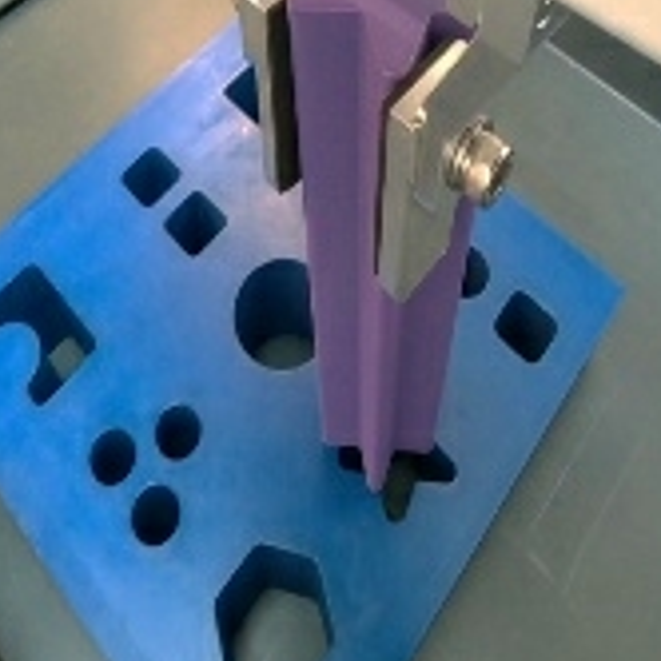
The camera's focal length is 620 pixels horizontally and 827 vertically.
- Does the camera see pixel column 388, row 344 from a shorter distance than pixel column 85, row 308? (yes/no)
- Yes.
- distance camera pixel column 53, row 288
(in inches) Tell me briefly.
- It's 10.8 in away.
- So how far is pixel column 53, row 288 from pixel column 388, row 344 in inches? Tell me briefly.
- About 6.9 in apart.
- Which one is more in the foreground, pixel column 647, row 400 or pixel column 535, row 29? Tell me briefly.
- Pixel column 535, row 29 is in front.
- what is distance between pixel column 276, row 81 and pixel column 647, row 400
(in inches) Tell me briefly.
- About 9.8 in apart.
